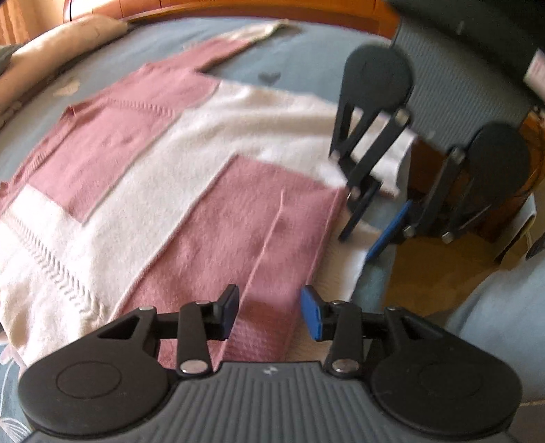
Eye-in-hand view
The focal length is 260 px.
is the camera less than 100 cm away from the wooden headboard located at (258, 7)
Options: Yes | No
Yes
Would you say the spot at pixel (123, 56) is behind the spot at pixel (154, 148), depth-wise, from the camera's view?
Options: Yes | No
Yes
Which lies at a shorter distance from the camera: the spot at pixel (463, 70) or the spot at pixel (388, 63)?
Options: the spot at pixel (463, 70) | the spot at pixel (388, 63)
the spot at pixel (463, 70)
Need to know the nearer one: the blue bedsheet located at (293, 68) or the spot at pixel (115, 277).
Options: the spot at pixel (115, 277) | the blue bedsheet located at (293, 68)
the spot at pixel (115, 277)
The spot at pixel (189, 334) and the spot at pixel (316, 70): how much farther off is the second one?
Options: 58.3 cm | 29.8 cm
29.8 cm
